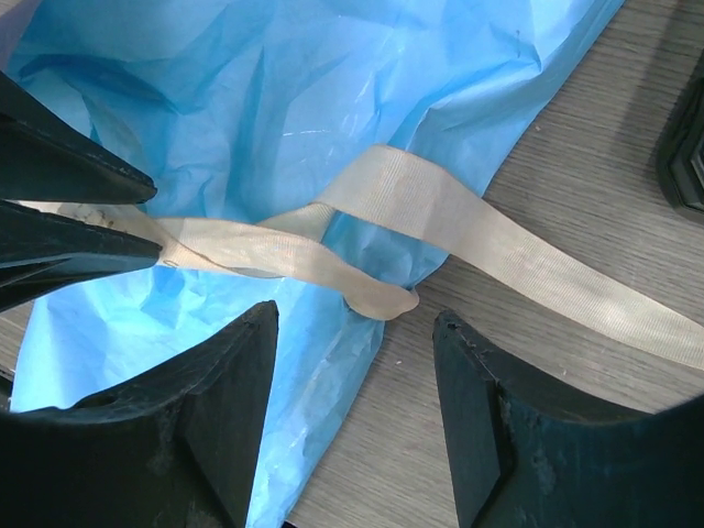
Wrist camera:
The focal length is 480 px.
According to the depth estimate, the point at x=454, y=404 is 4.5 inches from the camera.
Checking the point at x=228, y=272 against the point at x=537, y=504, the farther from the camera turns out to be the point at x=228, y=272.
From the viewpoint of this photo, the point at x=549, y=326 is 8.5 inches away.
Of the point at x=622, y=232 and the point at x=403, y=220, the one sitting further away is the point at x=622, y=232.
